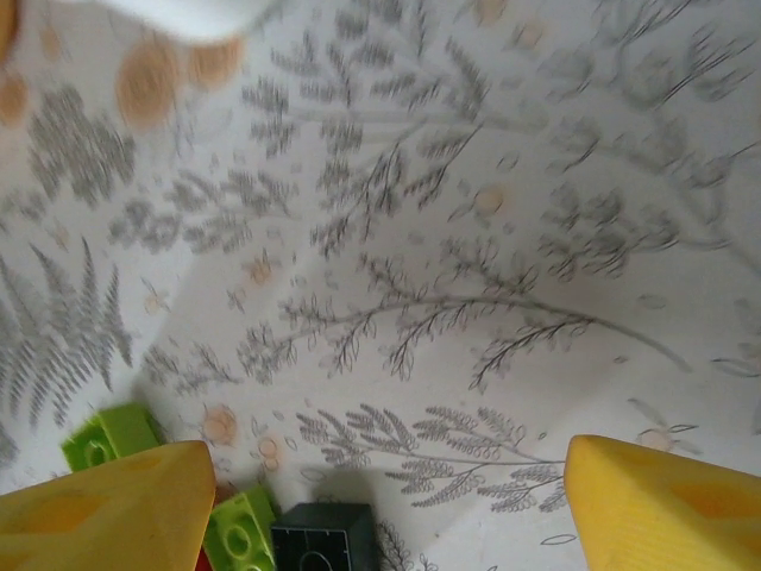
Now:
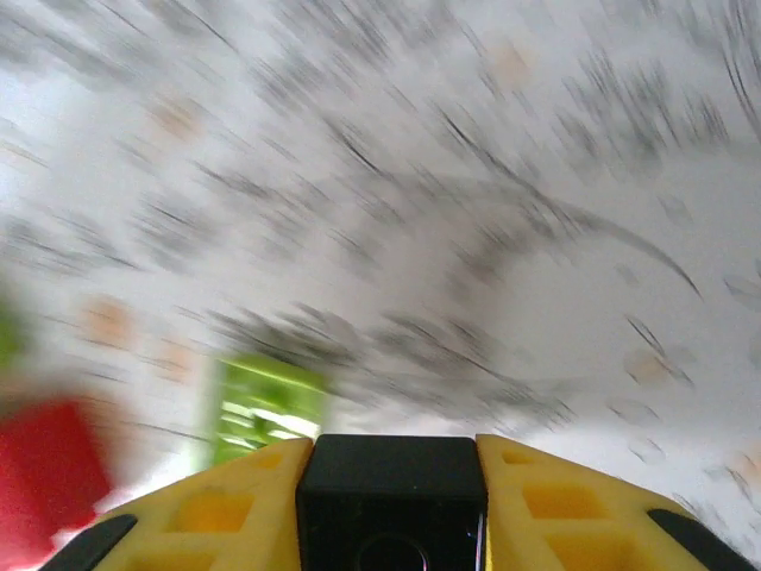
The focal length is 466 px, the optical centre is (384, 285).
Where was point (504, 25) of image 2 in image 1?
[488, 173]
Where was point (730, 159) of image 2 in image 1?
[698, 255]
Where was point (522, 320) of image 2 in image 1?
[540, 407]
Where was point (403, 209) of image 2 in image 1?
[430, 323]
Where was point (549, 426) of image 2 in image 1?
hidden
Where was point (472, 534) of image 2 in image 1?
on the gripper
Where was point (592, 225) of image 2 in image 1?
[586, 321]
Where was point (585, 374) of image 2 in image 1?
hidden
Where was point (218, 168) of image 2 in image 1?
[290, 304]
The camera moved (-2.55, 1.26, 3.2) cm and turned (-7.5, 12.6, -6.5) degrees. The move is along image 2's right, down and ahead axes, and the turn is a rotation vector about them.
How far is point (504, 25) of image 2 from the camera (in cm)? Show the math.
Match in image 1: (488, 173)
Lens distortion: small
With the camera's turn undone = (488, 173) rotated by (7.5, -12.6, 6.5) degrees = (401, 117)
Shift in x = 401 - 504 = -103 px
Pixels from centre = 401 - 384 = 17 px
Depth = (focal length * move right - pixels from centre * move ahead) / shift = (466 * (-2.55) - 17 * 3.2) / (-103) = (-1188.3 - 54.4) / (-103) = -1242.7 / (-103) = 12.1 cm
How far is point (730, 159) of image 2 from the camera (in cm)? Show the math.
Match in image 1: (698, 255)
Lens distortion: small
With the camera's turn undone = (698, 255) rotated by (7.5, -12.6, 6.5) degrees = (573, 227)
Shift in x = 573 - 730 = -157 px
Pixels from centre = 573 - 384 = 189 px
Depth = (focal length * move right - pixels from centre * move ahead) / shift = (466 * (-2.55) - 189 * 3.2) / (-157) = (-1188.3 - 604.8) / (-157) = -1793.1 / (-157) = 11.4 cm
